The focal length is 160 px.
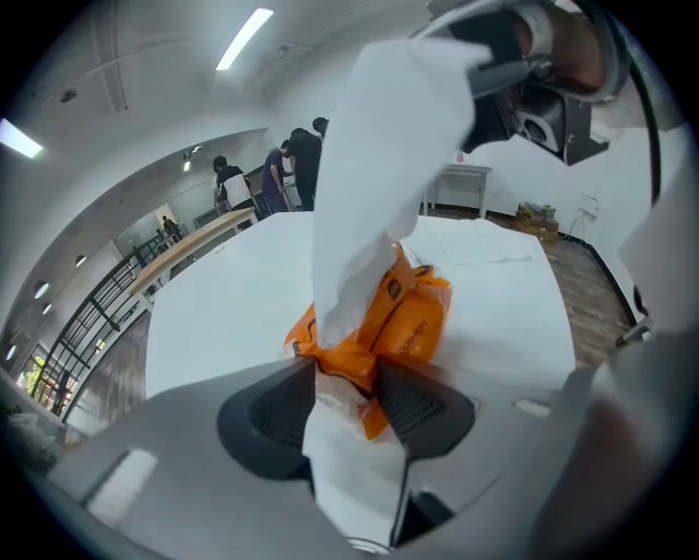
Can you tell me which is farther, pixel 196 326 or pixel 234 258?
pixel 234 258

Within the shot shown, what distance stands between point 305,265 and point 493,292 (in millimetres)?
288

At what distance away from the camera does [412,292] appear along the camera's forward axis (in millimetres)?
103

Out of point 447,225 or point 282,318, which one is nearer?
point 282,318

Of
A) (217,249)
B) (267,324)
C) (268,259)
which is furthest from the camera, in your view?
(217,249)

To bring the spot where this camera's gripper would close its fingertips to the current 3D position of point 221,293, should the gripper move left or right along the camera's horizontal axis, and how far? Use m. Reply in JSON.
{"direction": "left", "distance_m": 0.257}

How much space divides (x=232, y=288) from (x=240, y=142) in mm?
5041

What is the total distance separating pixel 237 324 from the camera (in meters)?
0.210

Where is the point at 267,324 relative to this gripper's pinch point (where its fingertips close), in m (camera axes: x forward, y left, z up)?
(0.092, 0.113, -0.007)

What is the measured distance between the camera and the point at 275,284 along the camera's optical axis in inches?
10.42

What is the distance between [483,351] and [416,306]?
9.6 cm

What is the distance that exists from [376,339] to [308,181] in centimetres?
210.2

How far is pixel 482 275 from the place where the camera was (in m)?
0.182

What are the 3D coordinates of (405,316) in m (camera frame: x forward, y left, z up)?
(0.099, -0.038, -0.024)

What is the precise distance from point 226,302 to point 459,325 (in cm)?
34.9

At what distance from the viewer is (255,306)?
0.233 meters

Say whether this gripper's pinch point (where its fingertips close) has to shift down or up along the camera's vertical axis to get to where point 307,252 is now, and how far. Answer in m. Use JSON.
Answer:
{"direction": "up", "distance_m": 0.108}

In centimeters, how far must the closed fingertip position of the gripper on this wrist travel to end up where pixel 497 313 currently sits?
16.1

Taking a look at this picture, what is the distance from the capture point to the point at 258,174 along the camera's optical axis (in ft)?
11.357

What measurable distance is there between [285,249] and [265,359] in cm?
25.4

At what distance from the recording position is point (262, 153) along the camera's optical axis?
9.697ft

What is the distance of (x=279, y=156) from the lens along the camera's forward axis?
5.550 feet

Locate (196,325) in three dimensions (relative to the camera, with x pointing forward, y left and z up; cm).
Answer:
(22.1, 26.2, -8.1)

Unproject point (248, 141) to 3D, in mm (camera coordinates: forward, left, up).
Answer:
(2896, 2345, 3313)

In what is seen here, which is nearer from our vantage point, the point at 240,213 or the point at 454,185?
the point at 240,213

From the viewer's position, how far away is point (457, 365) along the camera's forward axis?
0.118 m

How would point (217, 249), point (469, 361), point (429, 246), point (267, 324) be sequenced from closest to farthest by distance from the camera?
point (469, 361) < point (267, 324) < point (429, 246) < point (217, 249)
